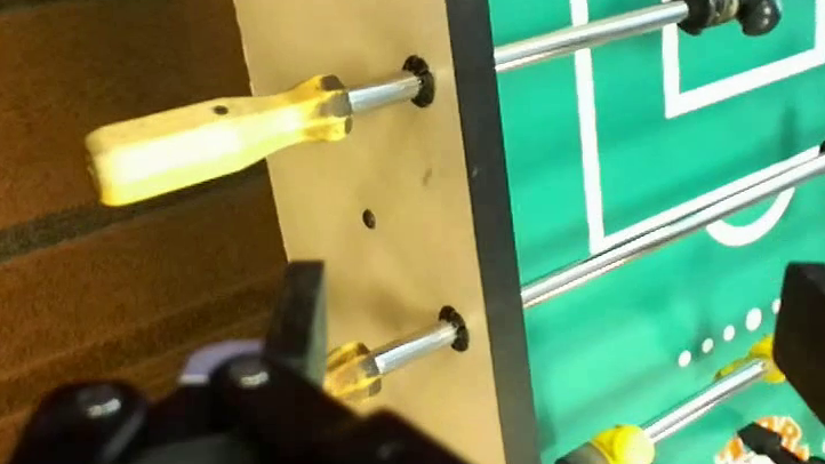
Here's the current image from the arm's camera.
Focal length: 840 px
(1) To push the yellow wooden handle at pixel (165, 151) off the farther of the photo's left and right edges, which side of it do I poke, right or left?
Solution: Left.
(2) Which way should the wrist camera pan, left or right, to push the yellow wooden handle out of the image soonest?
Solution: Right.
